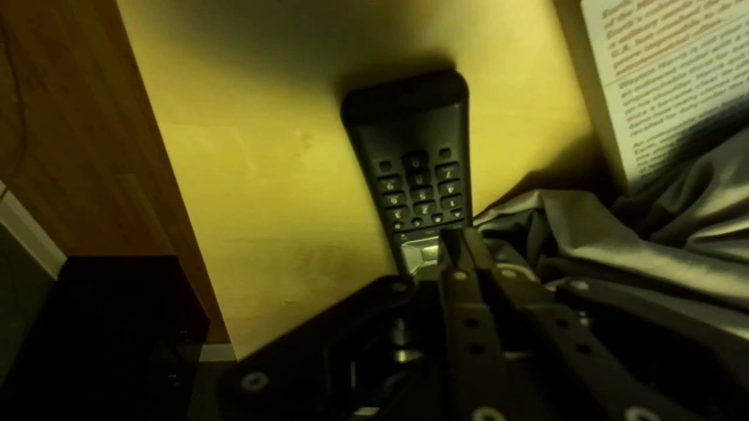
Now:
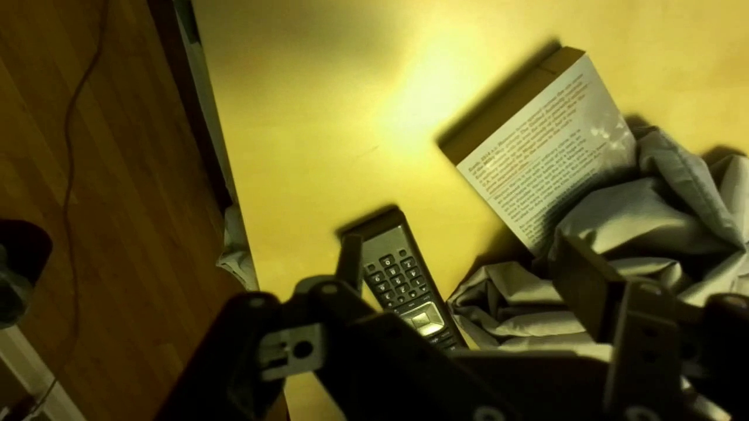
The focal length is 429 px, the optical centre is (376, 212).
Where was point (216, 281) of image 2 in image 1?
hidden
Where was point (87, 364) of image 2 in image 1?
[42, 180]
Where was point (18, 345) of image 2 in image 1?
out of view
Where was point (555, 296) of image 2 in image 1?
[659, 270]
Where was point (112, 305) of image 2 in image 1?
[64, 122]
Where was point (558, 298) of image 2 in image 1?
[663, 275]
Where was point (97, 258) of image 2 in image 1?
[41, 64]
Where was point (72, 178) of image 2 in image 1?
out of view
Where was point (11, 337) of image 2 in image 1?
out of view
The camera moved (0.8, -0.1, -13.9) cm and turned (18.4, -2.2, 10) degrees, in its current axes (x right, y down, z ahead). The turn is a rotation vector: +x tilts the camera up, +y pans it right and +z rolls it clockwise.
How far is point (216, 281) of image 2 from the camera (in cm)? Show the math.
Match in image 1: hidden, so can't triangulate
Depth ≈ 158.8 cm
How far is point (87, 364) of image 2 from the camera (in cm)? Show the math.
Match in image 1: (42, 180)
Lens distortion: small
Without the rotation = (42, 180) rotated by (-18.4, 2.2, -10) degrees = (64, 378)
Disparity in x = 64 - 87 = -23 px
Pixels from centre = 64 - 376 = -312 px
Depth = (focal length × move right - pixels from centre × move ahead) / disparity = (429 × 0.8 - (-312) × (-13.9)) / (-23) = (343.2 - 4336.8) / (-23) = -3993.6 / (-23) = 173.6 cm
